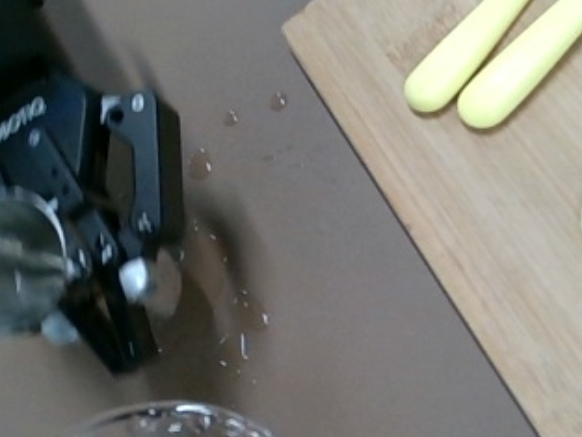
**Question:** Estimate the camera's range to the metal cup at (6, 268). [cm]
**Answer:** around 23.0 centimeters

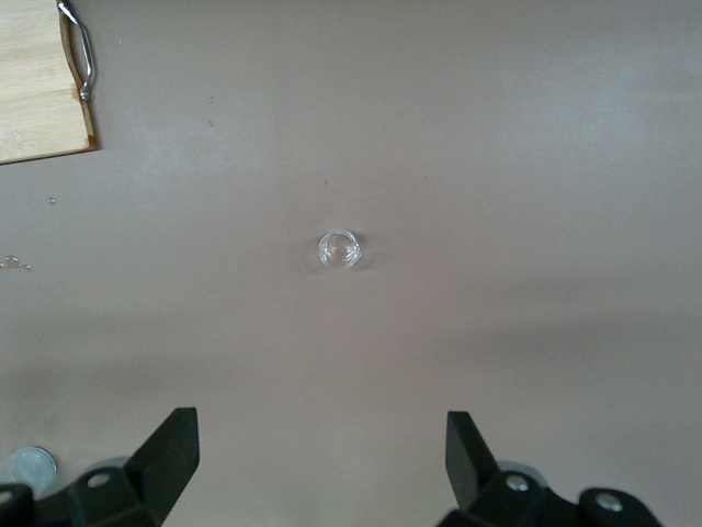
**Question:** Estimate the camera's range to the surface at (372, 479). [cm]
**Answer:** around 63.3 centimeters

